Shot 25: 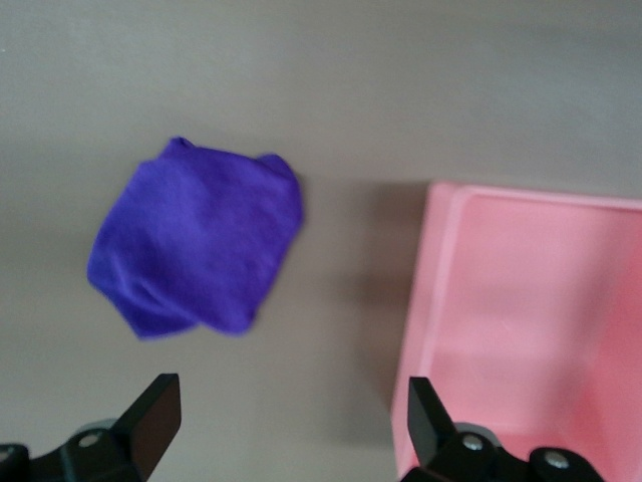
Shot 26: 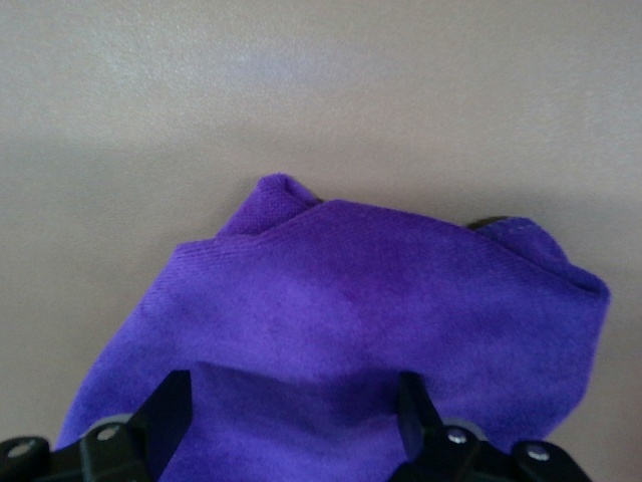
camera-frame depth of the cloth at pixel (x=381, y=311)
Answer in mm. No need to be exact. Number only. 130
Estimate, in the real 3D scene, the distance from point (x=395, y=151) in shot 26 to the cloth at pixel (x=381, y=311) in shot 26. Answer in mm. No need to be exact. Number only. 57
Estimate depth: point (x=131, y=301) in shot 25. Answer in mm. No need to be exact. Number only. 411
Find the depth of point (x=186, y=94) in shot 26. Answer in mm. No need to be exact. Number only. 137
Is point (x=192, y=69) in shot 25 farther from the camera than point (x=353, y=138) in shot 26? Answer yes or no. Yes.
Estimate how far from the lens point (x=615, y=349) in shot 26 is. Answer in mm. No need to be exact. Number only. 150
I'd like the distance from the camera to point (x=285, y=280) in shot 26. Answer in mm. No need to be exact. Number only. 128
